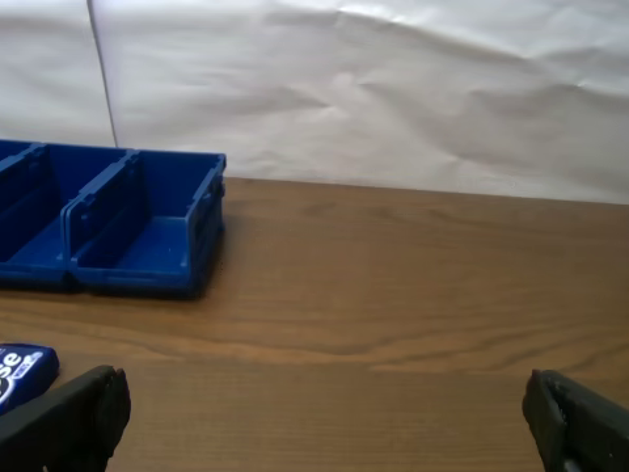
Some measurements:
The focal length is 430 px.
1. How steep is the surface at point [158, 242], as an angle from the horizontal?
0 degrees
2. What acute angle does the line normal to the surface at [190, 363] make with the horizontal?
90 degrees
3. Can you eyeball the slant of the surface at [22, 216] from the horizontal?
89 degrees
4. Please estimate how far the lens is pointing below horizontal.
30 degrees
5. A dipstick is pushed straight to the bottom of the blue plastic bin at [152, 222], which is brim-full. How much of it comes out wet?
78 millimetres
